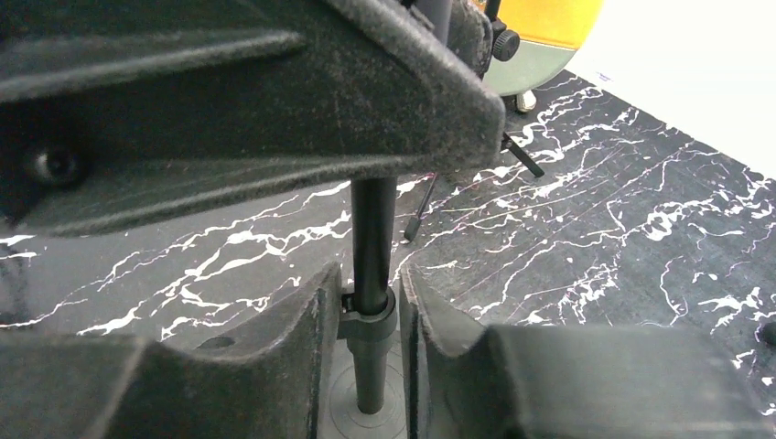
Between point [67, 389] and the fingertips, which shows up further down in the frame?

Point [67, 389].

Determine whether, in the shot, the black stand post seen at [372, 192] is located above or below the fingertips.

Above.

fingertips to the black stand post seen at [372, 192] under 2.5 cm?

No.

